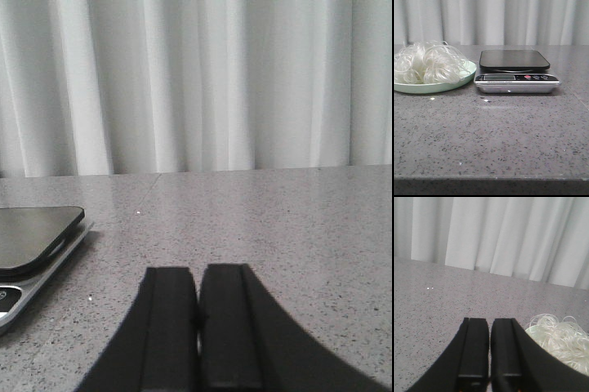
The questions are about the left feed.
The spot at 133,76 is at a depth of 27.7 inches.
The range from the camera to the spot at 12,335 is 11.8 inches.
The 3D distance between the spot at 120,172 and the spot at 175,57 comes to 9.1 inches.
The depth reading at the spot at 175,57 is 26.6 inches.
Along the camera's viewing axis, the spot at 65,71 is 27.9 inches out.
